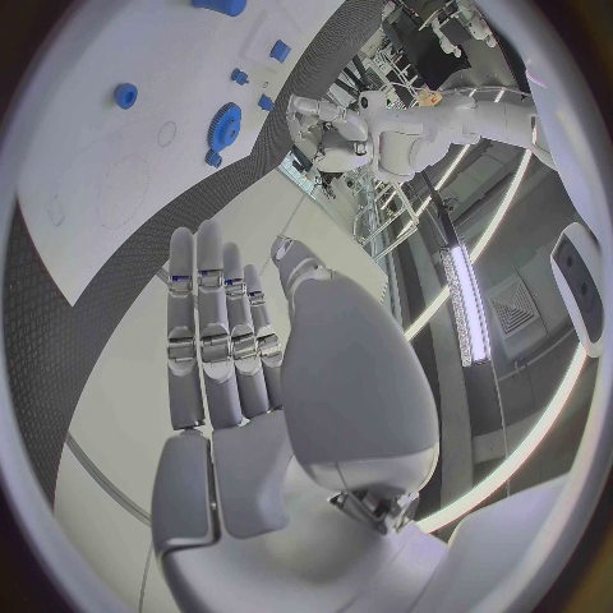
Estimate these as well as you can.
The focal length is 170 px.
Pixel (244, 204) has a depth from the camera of 1168 mm.
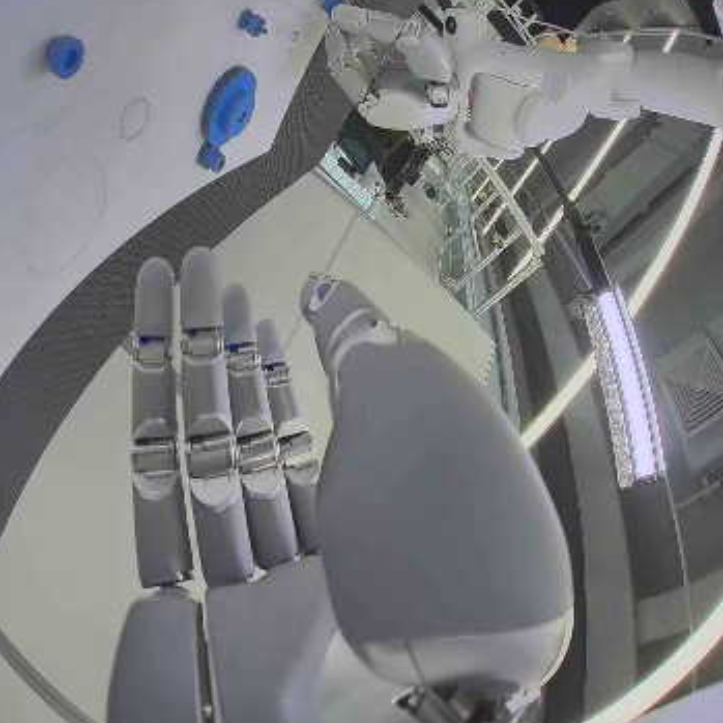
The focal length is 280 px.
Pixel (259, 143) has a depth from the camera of 320 mm.
